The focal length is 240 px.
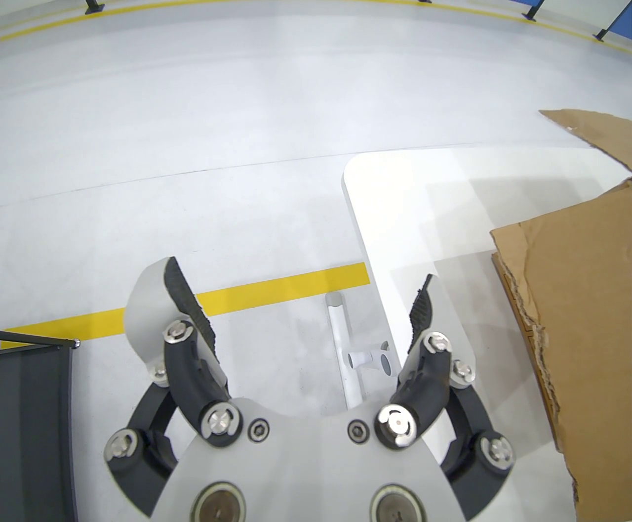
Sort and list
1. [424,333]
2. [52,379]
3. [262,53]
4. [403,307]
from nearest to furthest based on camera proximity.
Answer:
[424,333]
[403,307]
[52,379]
[262,53]

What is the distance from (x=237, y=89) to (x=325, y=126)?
1.882ft

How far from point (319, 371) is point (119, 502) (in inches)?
30.15

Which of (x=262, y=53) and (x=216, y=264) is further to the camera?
(x=262, y=53)

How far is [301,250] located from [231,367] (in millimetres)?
525

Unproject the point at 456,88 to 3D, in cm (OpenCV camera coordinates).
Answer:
(103.3, -123.0, 154.9)

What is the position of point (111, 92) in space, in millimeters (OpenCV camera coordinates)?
(-1127, -1004, 1260)

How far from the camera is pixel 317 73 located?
1452mm

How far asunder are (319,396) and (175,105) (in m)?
1.612

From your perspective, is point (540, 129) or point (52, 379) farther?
point (540, 129)

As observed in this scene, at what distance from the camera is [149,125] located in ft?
3.908

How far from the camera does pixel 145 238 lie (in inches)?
38.42

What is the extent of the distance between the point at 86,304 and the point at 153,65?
148.1 centimetres

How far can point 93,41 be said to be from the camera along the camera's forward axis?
142.0 centimetres

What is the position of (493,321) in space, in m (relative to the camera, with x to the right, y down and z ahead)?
(0.221, 0.065, 0.271)

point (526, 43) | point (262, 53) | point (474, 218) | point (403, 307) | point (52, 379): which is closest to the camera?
point (403, 307)

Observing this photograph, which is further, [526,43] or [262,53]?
[526,43]

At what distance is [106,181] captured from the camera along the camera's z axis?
1.055 metres

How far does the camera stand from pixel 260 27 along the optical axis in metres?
1.592

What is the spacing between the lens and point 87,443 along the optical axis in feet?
2.335

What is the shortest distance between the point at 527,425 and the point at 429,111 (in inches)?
68.09

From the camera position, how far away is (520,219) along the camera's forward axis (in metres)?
0.333

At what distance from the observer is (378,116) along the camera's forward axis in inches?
53.55
